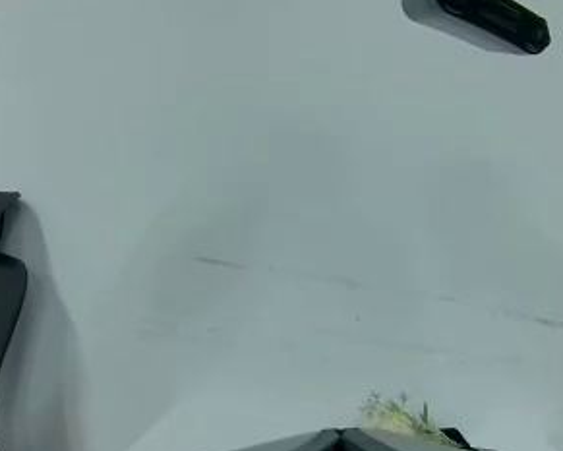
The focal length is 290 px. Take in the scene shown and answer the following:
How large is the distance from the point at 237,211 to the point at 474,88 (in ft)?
1.98

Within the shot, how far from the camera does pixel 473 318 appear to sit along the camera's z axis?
0.49 meters

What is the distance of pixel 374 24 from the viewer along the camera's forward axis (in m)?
0.63

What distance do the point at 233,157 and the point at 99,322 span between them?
1.518ft

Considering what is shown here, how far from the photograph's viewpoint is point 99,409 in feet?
1.85

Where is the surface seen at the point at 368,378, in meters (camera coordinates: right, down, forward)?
(0.167, 0.300, 0.502)

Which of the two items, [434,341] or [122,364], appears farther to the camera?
[122,364]

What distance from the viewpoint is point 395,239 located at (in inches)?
21.36

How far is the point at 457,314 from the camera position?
500 millimetres

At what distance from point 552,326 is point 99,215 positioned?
1063mm

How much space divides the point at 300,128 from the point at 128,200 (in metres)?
0.39

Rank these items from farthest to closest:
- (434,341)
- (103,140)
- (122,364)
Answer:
(103,140) → (122,364) → (434,341)

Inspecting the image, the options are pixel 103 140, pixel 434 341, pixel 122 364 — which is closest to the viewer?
pixel 434 341

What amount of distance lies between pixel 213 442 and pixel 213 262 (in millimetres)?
355

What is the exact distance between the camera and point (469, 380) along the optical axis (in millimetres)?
470

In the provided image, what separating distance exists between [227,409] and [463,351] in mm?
512

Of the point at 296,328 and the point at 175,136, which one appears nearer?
the point at 296,328

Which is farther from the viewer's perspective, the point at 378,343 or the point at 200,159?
the point at 200,159

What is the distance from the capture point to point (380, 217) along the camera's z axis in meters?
0.55

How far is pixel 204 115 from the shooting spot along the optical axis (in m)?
0.64

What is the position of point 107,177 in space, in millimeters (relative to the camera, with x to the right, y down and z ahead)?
(-395, -119, 645)

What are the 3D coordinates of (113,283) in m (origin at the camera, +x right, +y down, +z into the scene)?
(-0.371, 0.113, 0.604)

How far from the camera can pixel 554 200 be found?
50.8cm
